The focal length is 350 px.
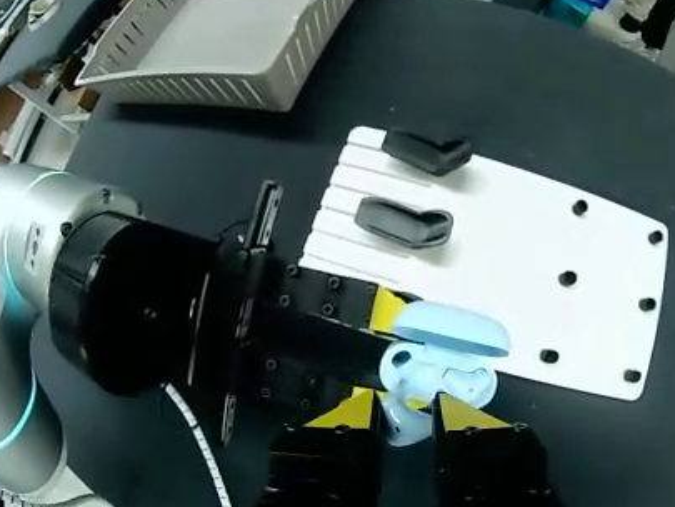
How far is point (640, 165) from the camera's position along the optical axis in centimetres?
23.2

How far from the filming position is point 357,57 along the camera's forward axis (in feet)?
1.061

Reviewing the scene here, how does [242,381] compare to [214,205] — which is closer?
[242,381]

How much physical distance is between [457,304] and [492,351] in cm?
12.1

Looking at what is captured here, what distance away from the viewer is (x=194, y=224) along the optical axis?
317 mm

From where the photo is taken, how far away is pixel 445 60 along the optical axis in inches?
11.83

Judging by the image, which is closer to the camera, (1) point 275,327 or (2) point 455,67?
(1) point 275,327

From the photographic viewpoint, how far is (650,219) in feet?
0.698

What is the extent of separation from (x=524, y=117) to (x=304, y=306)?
0.259 meters

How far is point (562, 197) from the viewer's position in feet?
0.776

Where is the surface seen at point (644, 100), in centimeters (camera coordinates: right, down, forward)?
(31.7, -17.3, 24.3)

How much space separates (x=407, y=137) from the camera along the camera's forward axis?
0.815 feet

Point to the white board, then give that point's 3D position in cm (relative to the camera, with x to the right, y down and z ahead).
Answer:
(535, 261), at (14.7, 0.5, 23.3)

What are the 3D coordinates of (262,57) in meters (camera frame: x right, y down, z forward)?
(-0.096, -0.221, 0.354)

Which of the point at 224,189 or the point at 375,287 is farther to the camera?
the point at 224,189

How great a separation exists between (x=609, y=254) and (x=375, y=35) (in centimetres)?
31.6

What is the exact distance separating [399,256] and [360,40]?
0.243 meters

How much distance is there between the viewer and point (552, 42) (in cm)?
28.2
